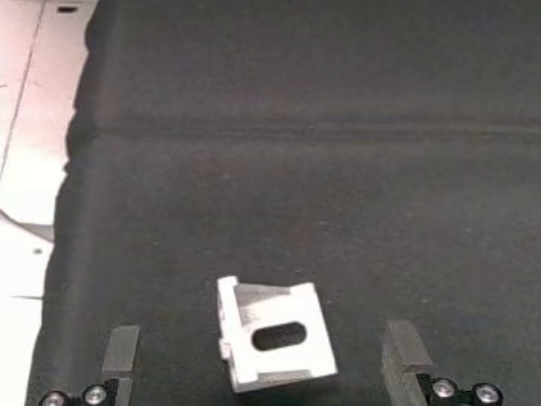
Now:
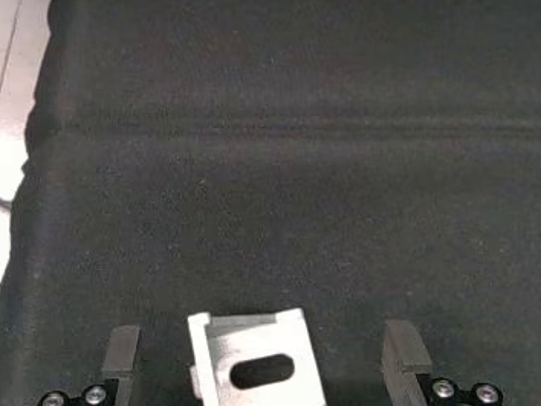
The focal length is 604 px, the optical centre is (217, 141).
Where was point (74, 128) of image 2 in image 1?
[112, 132]
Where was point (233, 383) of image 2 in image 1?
[253, 346]
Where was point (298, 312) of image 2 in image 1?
[310, 285]
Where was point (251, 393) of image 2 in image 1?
[269, 354]
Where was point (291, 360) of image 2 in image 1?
[303, 328]
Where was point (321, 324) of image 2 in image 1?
[330, 298]
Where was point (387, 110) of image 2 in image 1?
[386, 117]
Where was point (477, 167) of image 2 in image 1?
[465, 166]
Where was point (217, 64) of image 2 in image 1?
[237, 78]
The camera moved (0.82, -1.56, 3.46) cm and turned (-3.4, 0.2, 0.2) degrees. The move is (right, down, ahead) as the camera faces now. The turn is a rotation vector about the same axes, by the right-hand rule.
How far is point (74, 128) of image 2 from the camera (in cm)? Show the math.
Match in image 1: (112, 132)
Lens distortion: small
Without the rotation = (112, 132) rotated by (3.4, -0.2, -0.2) degrees = (109, 96)
Disparity in x = 109 − 74 = 35 px
Pixels from centre = 109 − 217 = -108 px
Depth = (focal length × move right − pixels from centre × move ahead) / disparity = (604 × 0.82 − (-108) × 3.46) / 35 = (495.28 − (-373.68)) / 35 = 868.96 / 35 = 24.8 cm
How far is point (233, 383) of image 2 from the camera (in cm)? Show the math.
Match in image 1: (253, 346)
Lens distortion: small
Without the rotation = (253, 346) rotated by (3.4, -0.2, -0.2) degrees = (251, 307)
Disparity in y = 307 − 383 = -76 px
Pixels from centre = 307 − 141 = 166 px
Depth = (focal length × move down − pixels from centre × move ahead) / disparity = (604 × (-1.56) − 166 × 3.46) / (-76) = (-942.24 − 574.36) / (-76) = -1516.6 / (-76) = 20.0 cm
